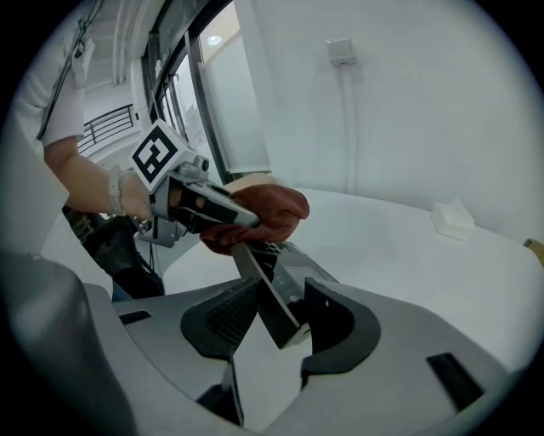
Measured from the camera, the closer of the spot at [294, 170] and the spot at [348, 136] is the spot at [348, 136].
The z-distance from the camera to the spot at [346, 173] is 0.434 m.
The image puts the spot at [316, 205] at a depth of 0.417 m.
